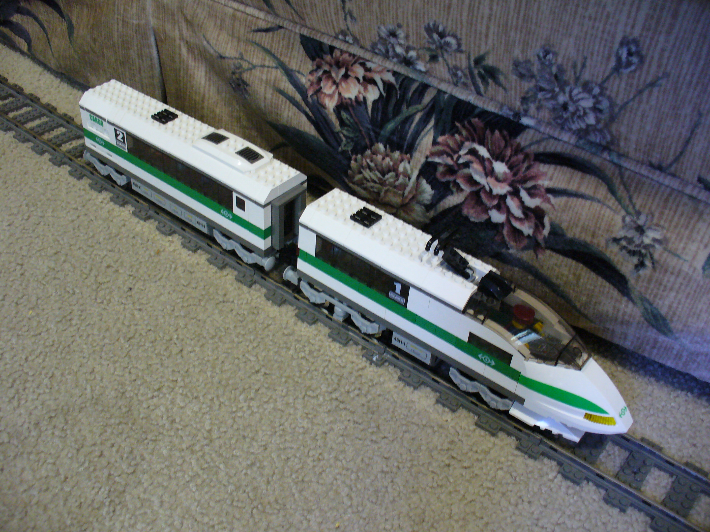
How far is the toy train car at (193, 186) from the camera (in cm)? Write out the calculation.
Opposite edges: (80, 99), (298, 232)
Physical span ≈ 21.4 cm
Apparent span = √((298 − 80)² + (232 − 99)²) = 255 px
Focal length ≈ 760 px
Depth = focal length × physical span ÷ apparent span = 760 × 21.4 ÷ 255 = 63.8 cm
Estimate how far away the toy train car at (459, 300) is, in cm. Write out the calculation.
Opposite edges: (298, 224), (632, 417)
Physical span ≈ 25.9 cm
Apparent span = √((632 − 298)² + (417 − 224)²) = 386 px
Depth = focal length × physical span ÷ apparent span = 760 × 25.9 ÷ 386 = 51.0 cm
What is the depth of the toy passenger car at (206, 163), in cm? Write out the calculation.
Opposite edges: (80, 98), (298, 232)
Physical span ≈ 21.5 cm
Apparent span = √((298 − 80)² + (232 − 98)²) = 256 px
Depth = focal length × physical span ÷ apparent span = 760 × 21.5 ÷ 256 = 63.8 cm
